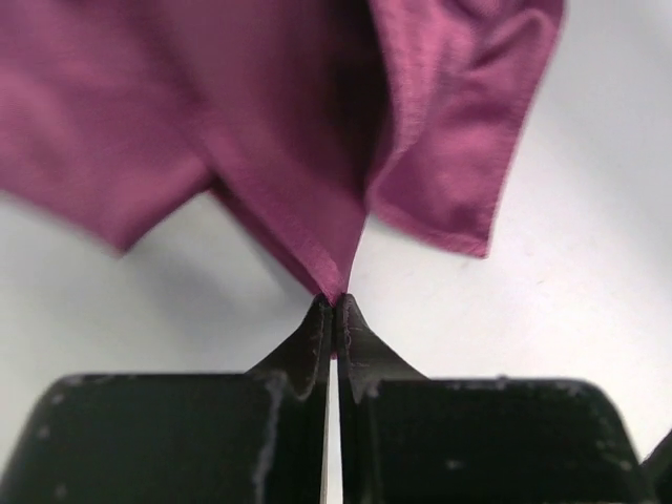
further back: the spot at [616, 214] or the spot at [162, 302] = the spot at [616, 214]
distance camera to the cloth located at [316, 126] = 16 centimetres
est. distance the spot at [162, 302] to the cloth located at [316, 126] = 9 centimetres
